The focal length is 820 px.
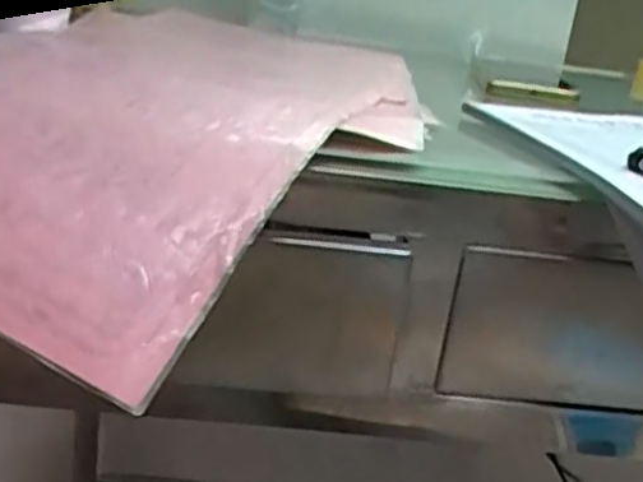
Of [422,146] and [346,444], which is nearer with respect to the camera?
[422,146]

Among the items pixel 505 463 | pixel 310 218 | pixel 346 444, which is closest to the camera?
pixel 310 218

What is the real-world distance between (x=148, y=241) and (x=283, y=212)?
67 mm

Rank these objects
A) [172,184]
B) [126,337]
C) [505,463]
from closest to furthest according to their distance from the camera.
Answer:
[126,337] → [172,184] → [505,463]

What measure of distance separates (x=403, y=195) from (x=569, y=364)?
0.130m

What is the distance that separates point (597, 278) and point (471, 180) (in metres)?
0.088

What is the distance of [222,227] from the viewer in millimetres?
356

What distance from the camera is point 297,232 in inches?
15.40

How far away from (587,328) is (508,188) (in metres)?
0.090

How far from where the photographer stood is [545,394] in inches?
17.56

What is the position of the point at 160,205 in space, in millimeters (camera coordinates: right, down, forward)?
(-69, -15, 351)

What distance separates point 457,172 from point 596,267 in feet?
0.302

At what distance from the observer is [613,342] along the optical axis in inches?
17.37

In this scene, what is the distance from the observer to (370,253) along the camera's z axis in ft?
1.335

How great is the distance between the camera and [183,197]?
0.368 meters

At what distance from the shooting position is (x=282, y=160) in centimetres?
39.0

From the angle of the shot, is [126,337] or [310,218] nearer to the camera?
[126,337]

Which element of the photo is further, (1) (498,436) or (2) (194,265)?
(1) (498,436)

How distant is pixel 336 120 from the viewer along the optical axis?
16.62 inches

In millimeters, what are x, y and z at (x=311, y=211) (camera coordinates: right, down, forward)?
(-5, -15, 398)

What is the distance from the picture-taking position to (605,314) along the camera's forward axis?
43.7 centimetres

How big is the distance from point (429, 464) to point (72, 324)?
91.9 centimetres

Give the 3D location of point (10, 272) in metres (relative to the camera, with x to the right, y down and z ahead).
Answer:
(-0.128, 0.013, 0.335)
